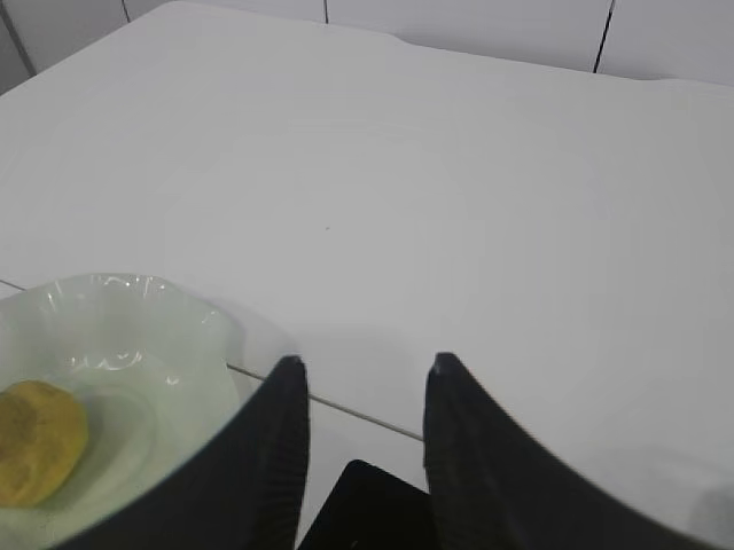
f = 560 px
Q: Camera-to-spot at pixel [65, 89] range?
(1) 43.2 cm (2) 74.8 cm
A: (2)
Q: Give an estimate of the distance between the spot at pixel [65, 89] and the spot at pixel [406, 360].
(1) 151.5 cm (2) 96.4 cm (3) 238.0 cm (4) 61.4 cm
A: (4)
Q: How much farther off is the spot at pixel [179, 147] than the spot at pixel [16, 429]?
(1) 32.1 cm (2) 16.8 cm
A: (1)
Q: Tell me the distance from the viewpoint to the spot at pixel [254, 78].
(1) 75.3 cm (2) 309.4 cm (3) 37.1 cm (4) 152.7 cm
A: (1)
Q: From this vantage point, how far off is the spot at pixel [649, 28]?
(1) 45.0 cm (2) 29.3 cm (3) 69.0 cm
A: (3)
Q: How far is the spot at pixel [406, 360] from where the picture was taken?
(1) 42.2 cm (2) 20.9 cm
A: (1)
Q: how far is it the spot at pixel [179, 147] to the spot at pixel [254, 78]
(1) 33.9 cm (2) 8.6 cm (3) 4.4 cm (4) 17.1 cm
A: (4)
